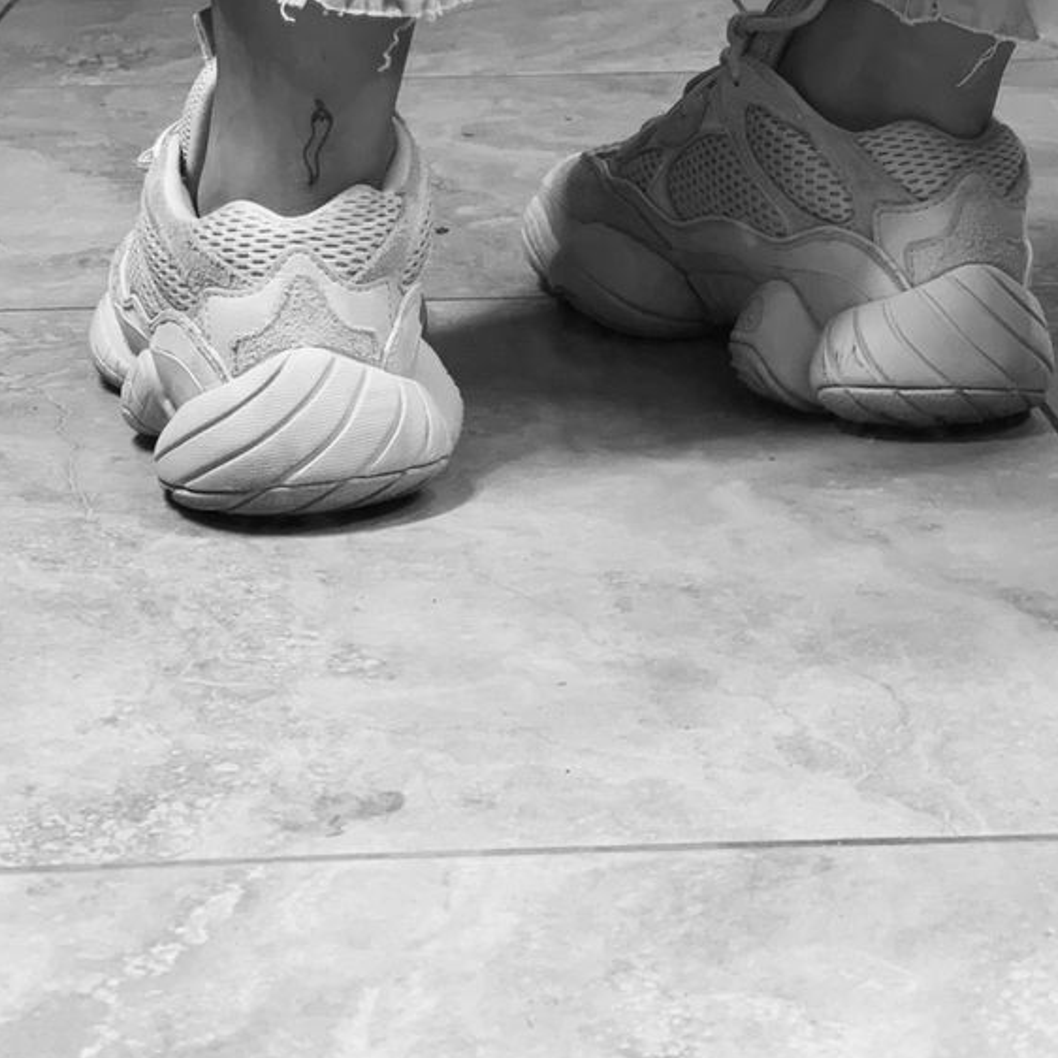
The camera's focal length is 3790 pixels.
the chunky outsole at (836,354) observed depth: 4 feet
the mesh sneaker upper at (810,174) z-depth: 4 feet
